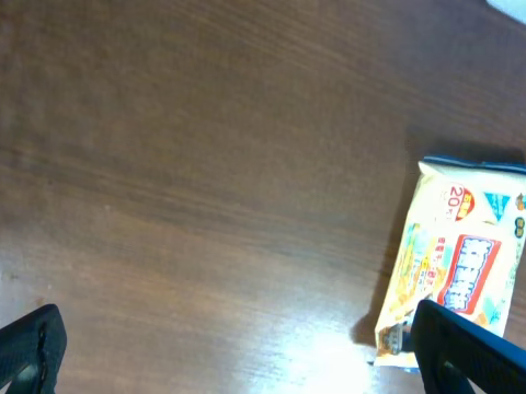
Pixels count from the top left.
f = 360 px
The packet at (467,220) is located 0.314 meters from the end effector's fingertips.
